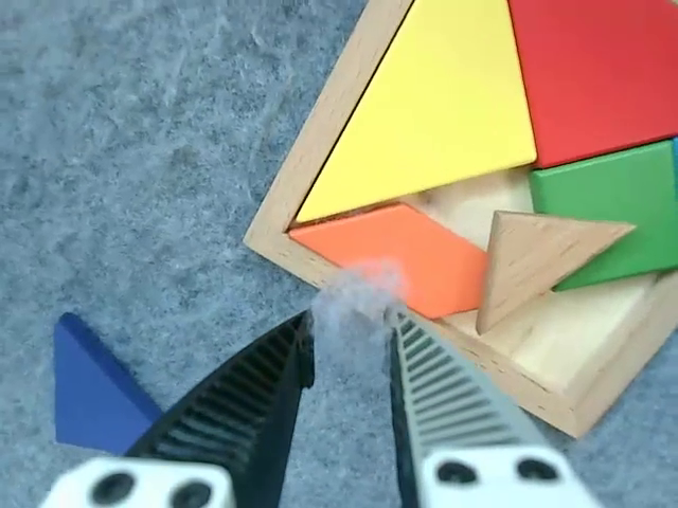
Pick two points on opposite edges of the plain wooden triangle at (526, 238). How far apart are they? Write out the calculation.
Actual span ~ 2.3 cm
Edge pixels: (508, 212), (557, 281)
Span in the image = sqrt((557 - 508)**2 + (281 - 212)**2) = 85 px
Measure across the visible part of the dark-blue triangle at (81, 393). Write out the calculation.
Actual span ~ 2.7 cm
Edge pixels: (55, 417), (118, 362)
Span in the image = sqrt((118 - 55)**2 + (417 - 362)**2) = 84 px
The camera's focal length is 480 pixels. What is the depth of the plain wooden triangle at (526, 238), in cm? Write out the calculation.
Depth = focal length * actual span / span in the image = 480 * 2.3 / 85 = 13.0 cm
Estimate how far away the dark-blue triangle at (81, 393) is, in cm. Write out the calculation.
Depth = focal length * actual span / span in the image = 480 * 2.7 / 84 = 15.4 cm
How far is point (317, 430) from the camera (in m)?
0.160
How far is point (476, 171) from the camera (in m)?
0.127
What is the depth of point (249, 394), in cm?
9.8
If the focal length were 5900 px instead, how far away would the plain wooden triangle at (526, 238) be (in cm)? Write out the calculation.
Depth = focal length * actual span / span in the image = 5900 * 2.3 / 85 = 159.6 cm
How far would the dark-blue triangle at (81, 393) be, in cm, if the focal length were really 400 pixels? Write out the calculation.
Depth = focal length * actual span / span in the image = 400 * 2.7 / 84 = 12.9 cm
